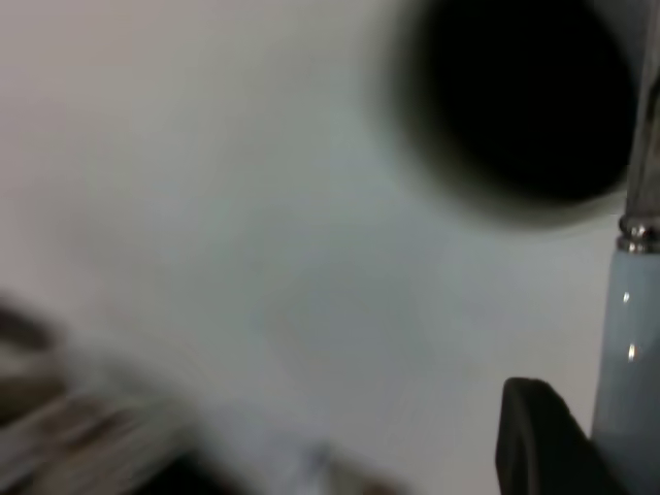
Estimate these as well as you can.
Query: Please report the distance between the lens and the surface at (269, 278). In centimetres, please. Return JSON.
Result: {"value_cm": 43.9}
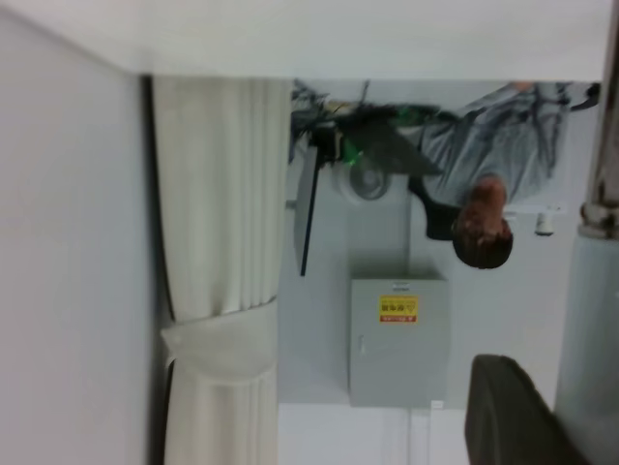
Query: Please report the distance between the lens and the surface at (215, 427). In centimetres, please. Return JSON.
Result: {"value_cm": 78.8}
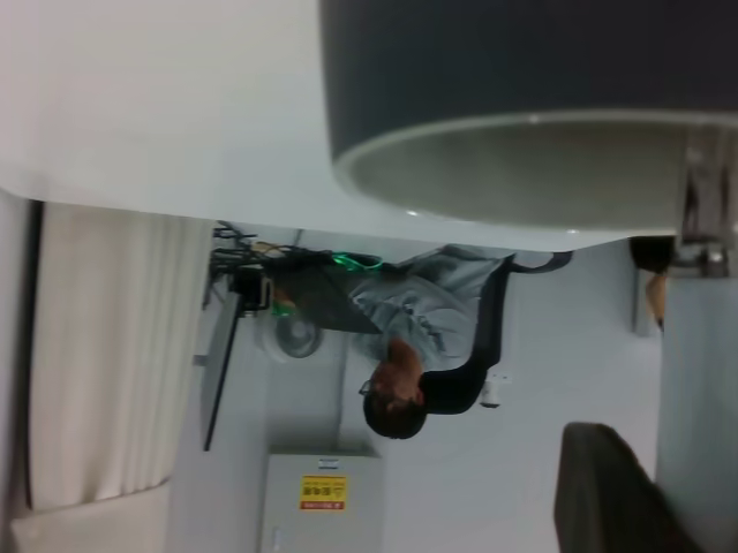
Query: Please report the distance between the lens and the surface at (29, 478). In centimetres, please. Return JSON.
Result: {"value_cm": 71.7}
